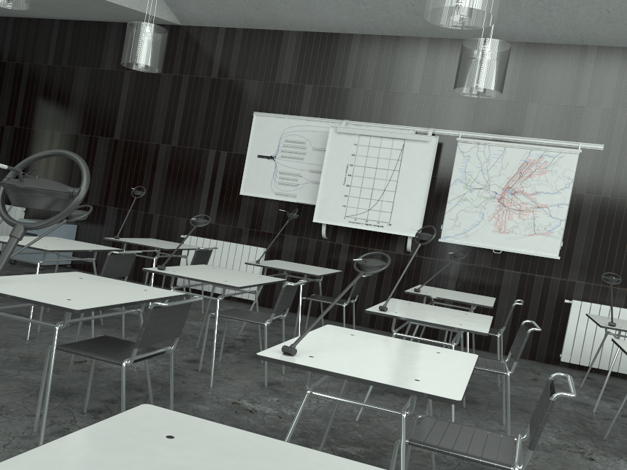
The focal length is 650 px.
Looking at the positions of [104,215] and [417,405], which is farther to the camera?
[104,215]

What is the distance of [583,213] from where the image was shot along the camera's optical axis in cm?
659

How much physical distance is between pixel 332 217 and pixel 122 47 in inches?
145

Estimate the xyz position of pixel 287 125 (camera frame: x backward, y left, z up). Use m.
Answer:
(-7.51, 0.31, 1.27)

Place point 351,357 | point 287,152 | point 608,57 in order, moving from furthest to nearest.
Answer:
point 287,152 → point 608,57 → point 351,357

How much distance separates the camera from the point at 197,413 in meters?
3.51

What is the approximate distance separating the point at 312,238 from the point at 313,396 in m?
3.38

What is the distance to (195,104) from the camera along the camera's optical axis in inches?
312

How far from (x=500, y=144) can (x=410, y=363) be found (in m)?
4.71

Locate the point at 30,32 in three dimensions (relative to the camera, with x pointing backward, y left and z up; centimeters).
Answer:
(-872, 387, 277)

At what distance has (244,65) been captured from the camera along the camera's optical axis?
25.5ft

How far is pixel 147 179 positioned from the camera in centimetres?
807

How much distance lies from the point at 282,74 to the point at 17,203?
6940 millimetres

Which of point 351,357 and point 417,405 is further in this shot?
point 417,405

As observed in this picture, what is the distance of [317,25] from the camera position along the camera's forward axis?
739 centimetres

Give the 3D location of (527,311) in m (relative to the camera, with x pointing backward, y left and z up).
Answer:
(-6.74, -2.20, -0.78)

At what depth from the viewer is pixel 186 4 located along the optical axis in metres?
7.58

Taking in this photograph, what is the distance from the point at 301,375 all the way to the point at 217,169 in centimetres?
375

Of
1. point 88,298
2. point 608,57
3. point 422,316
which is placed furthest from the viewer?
point 608,57

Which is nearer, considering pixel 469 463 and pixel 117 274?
pixel 469 463

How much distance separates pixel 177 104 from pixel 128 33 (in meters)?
2.32

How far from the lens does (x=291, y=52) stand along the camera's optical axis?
7.59 metres

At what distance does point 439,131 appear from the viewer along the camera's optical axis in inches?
277
